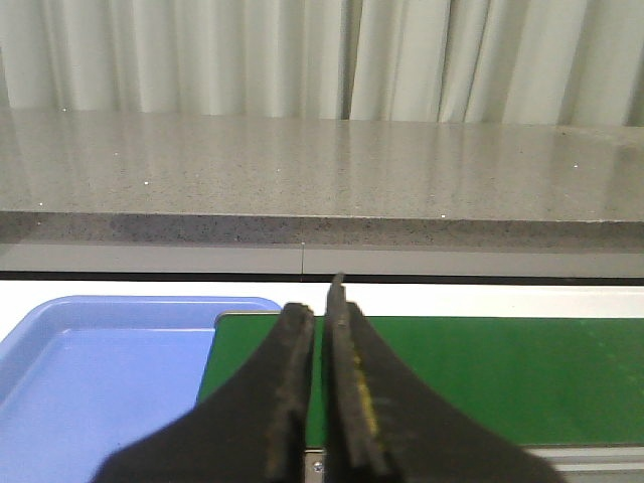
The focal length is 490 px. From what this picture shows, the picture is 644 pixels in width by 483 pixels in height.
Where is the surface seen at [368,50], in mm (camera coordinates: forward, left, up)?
(1119, -104, 381)

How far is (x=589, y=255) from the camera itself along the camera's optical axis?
641 mm

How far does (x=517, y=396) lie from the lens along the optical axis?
1.200 feet

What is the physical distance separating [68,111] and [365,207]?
0.867 metres

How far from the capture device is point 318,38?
1114 millimetres

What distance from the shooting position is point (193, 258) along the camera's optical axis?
627mm

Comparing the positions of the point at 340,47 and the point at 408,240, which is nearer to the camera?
the point at 408,240

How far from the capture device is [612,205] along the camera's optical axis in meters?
0.670

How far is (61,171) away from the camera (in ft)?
2.419

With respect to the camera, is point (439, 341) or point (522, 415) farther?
point (439, 341)

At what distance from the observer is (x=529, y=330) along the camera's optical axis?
442 millimetres

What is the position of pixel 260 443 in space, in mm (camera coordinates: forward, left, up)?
(62, 8, -28)

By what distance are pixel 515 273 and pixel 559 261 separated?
0.057m

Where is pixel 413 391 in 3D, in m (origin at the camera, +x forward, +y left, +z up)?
(0.077, -0.014, -0.027)

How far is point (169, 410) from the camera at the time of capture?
1.407 feet

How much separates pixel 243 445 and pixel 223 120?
44.18 inches

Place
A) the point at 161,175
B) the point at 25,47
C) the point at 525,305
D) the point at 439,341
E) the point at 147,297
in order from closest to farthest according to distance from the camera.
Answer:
the point at 439,341
the point at 147,297
the point at 525,305
the point at 161,175
the point at 25,47

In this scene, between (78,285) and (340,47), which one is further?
(340,47)

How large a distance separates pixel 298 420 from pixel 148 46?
1.159m

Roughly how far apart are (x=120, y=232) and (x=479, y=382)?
0.446 metres

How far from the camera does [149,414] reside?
16.67 inches

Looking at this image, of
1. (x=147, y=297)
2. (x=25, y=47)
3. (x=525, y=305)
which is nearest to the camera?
(x=147, y=297)

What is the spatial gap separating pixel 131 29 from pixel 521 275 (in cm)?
93.8
